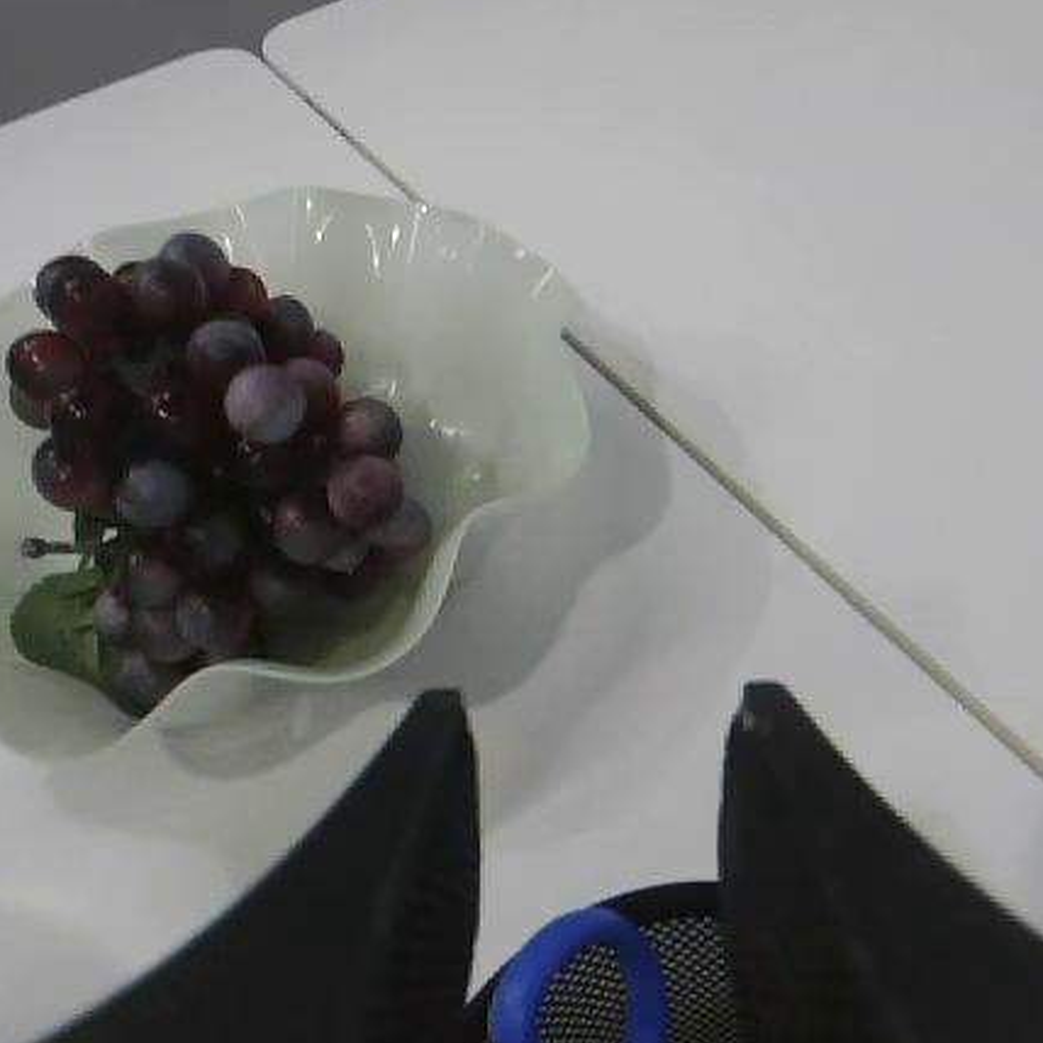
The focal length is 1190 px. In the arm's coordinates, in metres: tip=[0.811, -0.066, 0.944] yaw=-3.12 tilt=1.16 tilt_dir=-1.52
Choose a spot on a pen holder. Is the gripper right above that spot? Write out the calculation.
Pen holder: pixel (678, 895)
Spot straight below the gripper: (621, 975)
Error right in the picture ≈ 0.009 m
Error up in the picture ≈ 0.011 m
Picture right, in the arm's axes = (cos(yaw), sin(yaw)) = (cos(-3.12), sin(-3.12)) = (-1.000, -0.022)
Picture up, in the arm's axes = (-sin(yaw), cos(yaw)) = (0.022, -1.000)
Move = error right × picture right + error up × picture up = 0.009 × (-1.000, -0.022) + 0.011 × (0.022, -1.000) = (-0.009, -0.011) m
New position = tip + move = (0.811, -0.066) + (-0.009, -0.011) = (0.802, -0.077) m
Length of the move = √((-0.009)² + (-0.011)²) = 0.014 m
Lined up (within 0.02 m)? 0.014 < 0.02, so yes
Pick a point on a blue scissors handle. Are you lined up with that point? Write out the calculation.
Blue scissors handle: pixel (576, 927)
Spot straight below the gripper: (621, 975)
Error right in the picture ≈ -0.006 m
Error up in the picture ≈ 0.004 m
Picture right, in the arm's axes = (cos(yaw), sin(yaw)) = (cos(-3.12), sin(-3.12)) = (-1.000, -0.022)
Picture up, in the arm's axes = (-sin(yaw), cos(yaw)) = (0.022, -1.000)
Move = error right × picture right + error up × picture up = -0.006 × (-1.000, -0.022) + 0.004 × (0.022, -1.000) = (0.006, -0.004) m
New position = tip + move = (0.811, -0.066) + (0.006, -0.004) = (0.817, -0.070) m
Length of the move = √(0.006² + (-0.004)²) = 0.007 m
Lined up (within 0.02 m)? 0.007 < 0.02, so yes
